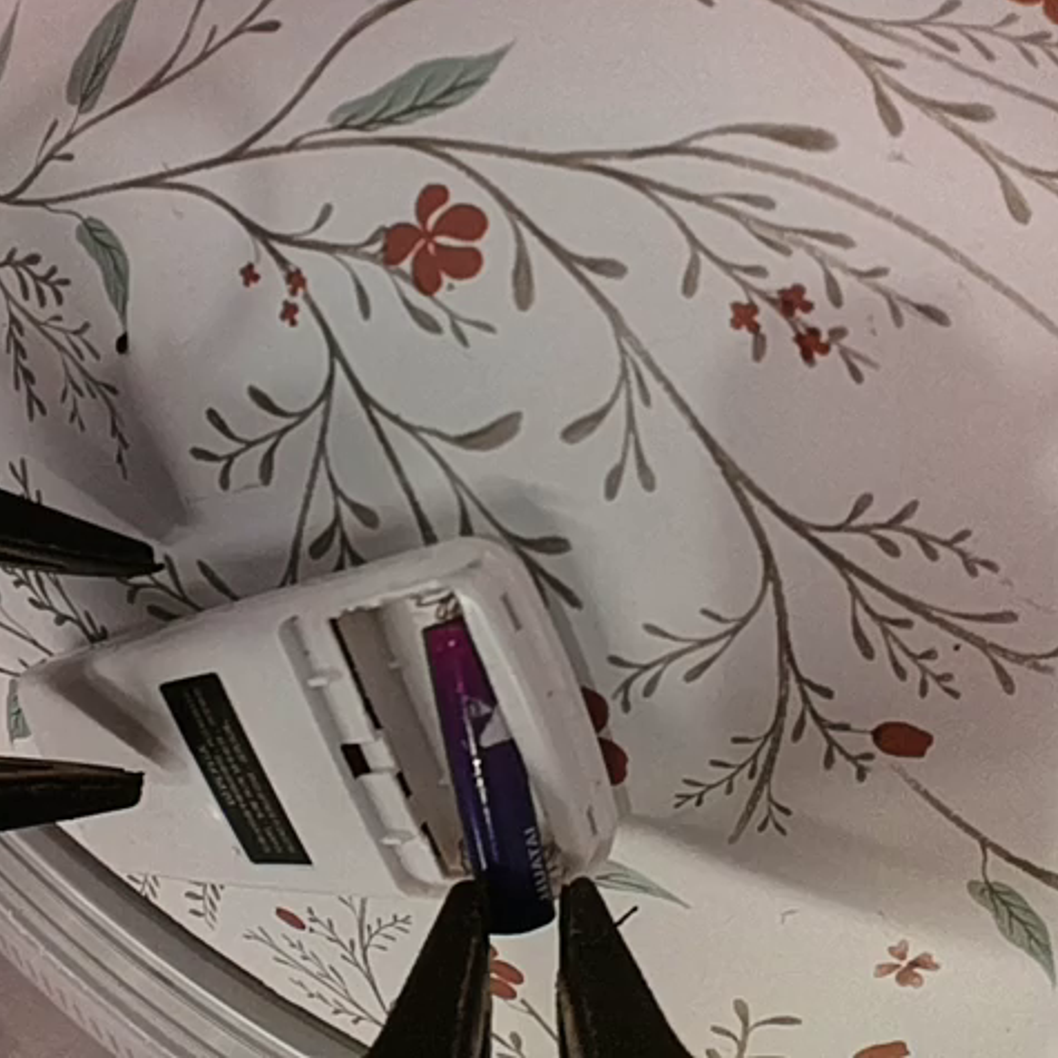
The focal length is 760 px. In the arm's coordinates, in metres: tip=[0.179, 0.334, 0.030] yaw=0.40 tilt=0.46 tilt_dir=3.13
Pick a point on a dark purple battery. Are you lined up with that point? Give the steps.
Dark purple battery: at (486, 762)
Spot straight below the gripper: (521, 908)
Error right in the picture ~ -0.007 m
Error up in the picture ~ 0.020 m
Picture right, in the arm's axes = (cos(yaw), sin(yaw)) = (cos(0.40), sin(0.40)) = (0.921, 0.389)
Picture up, in the arm's axes = (-sin(yaw), cos(yaw)) = (-0.389, 0.921)
Move = error right * picture right + error up * picture up = -0.007 * (0.921, 0.389) + 0.020 * (-0.389, 0.921) = (-0.014, 0.016) m
Target = tip + move = (0.179, 0.334) + (-0.014, 0.016) = (0.165, 0.350) m
Distance to move = sqrt((-0.014)**2 + 0.016**2) = 0.021 m
Lined up (within 0.02 m)? 0.021 >= 0.02, so no
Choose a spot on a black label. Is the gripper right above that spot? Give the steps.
Black label: at (199, 700)
Spot straight below the gripper: (521, 908)
Error right in the picture ~ -0.059 m
Error up in the picture ~ 0.018 m
Picture right, in the arm's axes = (cos(yaw), sin(yaw)) = (cos(0.40), sin(0.40)) = (0.921, 0.389)
Picture up, in the arm's axes = (-sin(yaw), cos(yaw)) = (-0.389, 0.921)
Move = error right * picture right + error up * picture up = -0.059 * (0.921, 0.389) + 0.018 * (-0.389, 0.921) = (-0.061, -0.006) m
Target = tip + move = (0.179, 0.334) + (-0.061, -0.006) = (0.118, 0.328) m
Distance to move = sqrt((-0.061)**2 + (-0.006)**2) = 0.061 m
Lined up (within 0.02 m)? 0.061 >= 0.02, so no
